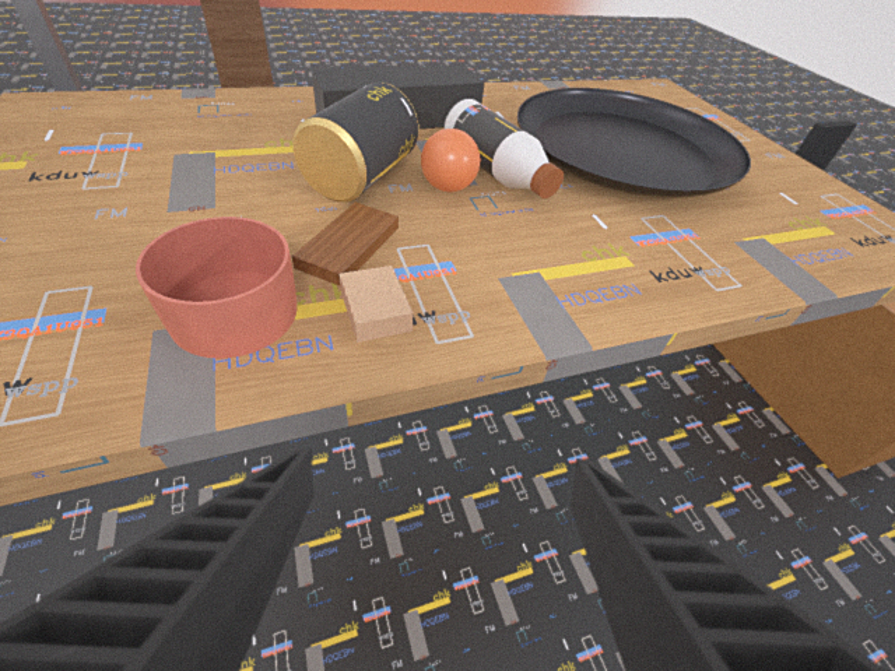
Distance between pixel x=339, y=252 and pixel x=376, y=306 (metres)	0.07
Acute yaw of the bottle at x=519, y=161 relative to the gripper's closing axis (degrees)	54
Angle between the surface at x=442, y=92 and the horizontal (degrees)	89
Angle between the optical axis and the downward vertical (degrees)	43
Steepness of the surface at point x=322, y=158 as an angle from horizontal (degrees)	90
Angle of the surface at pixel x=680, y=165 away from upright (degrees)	90
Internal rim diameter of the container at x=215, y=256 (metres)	0.08
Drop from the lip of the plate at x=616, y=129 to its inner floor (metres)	0.02
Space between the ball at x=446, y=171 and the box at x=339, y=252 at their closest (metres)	0.06
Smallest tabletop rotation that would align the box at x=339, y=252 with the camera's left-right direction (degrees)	66
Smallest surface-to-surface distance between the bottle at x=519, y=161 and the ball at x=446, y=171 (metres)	0.01
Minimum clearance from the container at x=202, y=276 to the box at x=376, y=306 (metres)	0.03
